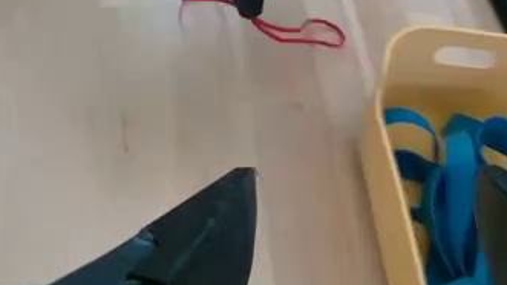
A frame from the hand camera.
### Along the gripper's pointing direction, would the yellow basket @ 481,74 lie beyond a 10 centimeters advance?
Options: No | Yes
Yes

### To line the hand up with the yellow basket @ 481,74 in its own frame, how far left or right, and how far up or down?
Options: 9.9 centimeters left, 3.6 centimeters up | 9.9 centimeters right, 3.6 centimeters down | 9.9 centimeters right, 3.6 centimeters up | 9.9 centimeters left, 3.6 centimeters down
9.9 centimeters right, 3.6 centimeters down

